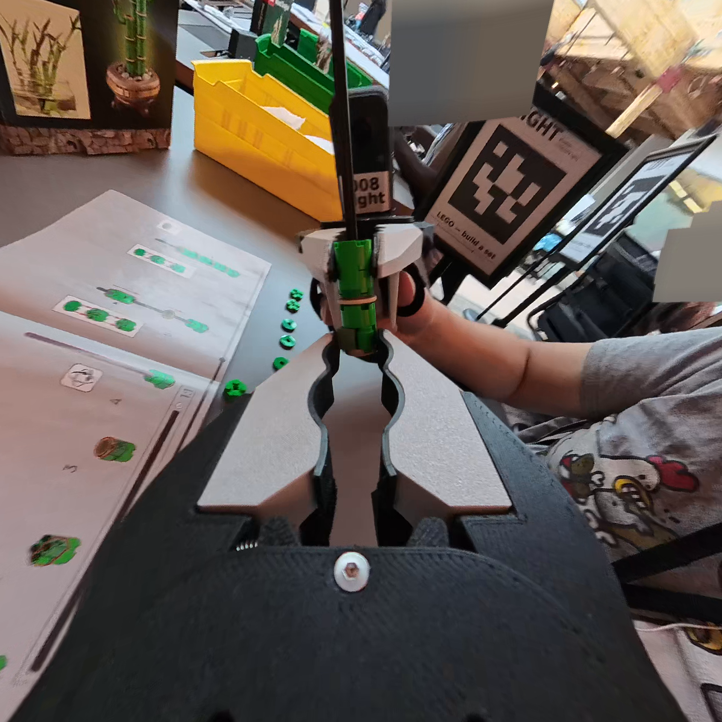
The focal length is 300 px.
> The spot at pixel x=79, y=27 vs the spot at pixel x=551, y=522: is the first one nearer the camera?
No.
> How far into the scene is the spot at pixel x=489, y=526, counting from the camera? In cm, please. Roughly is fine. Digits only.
6
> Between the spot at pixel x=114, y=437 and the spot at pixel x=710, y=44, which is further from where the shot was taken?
spot at pixel x=710, y=44
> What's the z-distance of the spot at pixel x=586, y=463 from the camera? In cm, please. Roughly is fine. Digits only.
32
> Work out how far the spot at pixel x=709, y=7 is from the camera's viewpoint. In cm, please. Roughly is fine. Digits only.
419
